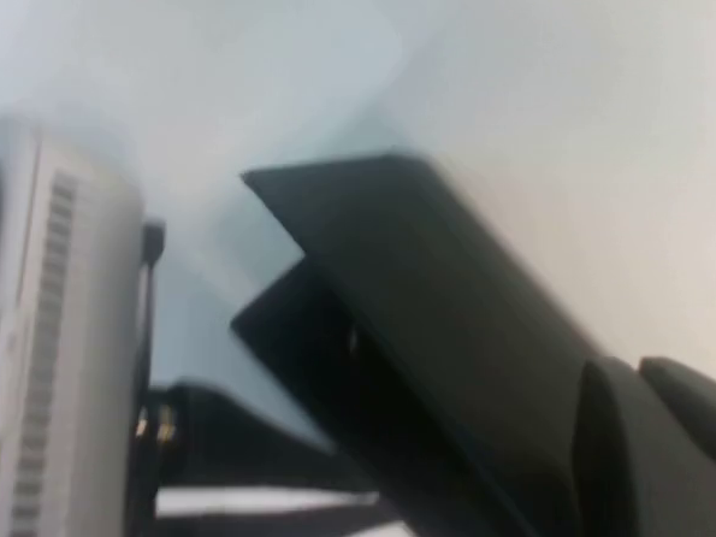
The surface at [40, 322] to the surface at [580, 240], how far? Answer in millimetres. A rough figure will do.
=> 175 mm
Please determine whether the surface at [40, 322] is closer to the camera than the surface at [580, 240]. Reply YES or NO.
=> YES
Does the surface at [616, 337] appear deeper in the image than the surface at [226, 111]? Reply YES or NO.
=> NO
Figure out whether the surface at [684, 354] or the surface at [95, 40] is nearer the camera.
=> the surface at [684, 354]
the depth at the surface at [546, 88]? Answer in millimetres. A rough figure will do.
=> 238 mm
